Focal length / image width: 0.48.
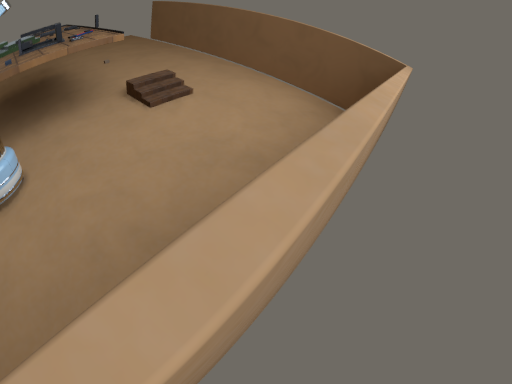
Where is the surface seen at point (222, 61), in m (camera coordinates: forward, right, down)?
(3.499, -0.537, -2.091)

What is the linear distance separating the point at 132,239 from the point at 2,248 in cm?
88.6

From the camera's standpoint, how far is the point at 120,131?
5.740 feet

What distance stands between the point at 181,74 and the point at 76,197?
2.245m

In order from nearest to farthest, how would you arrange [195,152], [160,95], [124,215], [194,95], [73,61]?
[124,215], [195,152], [160,95], [194,95], [73,61]

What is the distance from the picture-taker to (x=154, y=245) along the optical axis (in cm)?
113.9

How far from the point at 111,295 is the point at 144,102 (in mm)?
2378

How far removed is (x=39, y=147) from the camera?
1.440m

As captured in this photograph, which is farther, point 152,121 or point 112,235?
point 152,121

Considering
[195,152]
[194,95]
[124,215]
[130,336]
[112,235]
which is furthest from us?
[194,95]

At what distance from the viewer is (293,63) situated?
3.013 meters

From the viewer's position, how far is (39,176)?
4.098 feet

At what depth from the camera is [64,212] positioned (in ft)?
3.694

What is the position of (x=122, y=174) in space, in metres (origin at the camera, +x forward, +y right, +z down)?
(1.430, -0.874, -0.115)

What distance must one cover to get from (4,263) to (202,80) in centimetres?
274.9

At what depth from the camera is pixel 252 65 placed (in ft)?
11.169

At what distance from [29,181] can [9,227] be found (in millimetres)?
406

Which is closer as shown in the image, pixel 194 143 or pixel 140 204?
pixel 140 204

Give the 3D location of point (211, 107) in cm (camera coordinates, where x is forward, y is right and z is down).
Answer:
(225.8, -43.5, -82.6)

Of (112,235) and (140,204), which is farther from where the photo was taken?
(140,204)

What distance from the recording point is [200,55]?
3.616 meters

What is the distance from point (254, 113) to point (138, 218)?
1.557 meters

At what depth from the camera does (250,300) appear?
0.208 m
